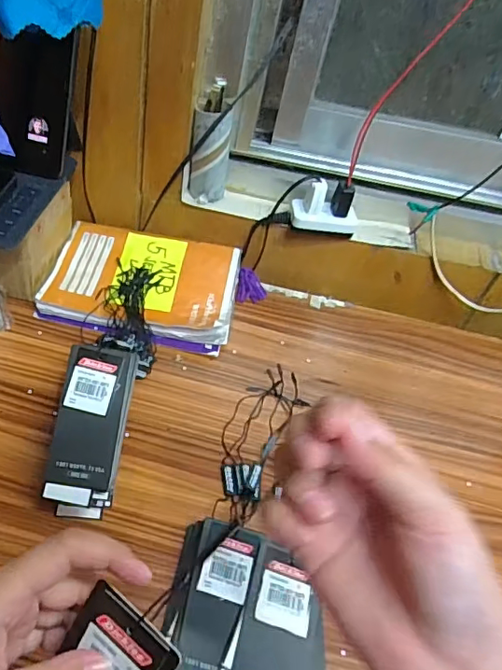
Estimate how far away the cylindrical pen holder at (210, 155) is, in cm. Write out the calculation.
Endpoints: (214, 113), (206, 203)
True span ≈ 10.1 cm
Span in pixels = √((214 − 206)² + (203 − 113)²) = 90 px
Focal length ≈ 520 px
Distance = focal length × true span ÷ span in pixels = 520 × 10.1 ÷ 90 = 58.4 cm
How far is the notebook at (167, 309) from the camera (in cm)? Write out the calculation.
Endpoints: (53, 268), (235, 301)
True span ≈ 20.9 cm
Span in pixels = √((235 − 53)² + (301 − 268)²) = 185 px
Distance = focal length × true span ÷ span in pixels = 520 × 20.9 ÷ 185 = 58.7 cm
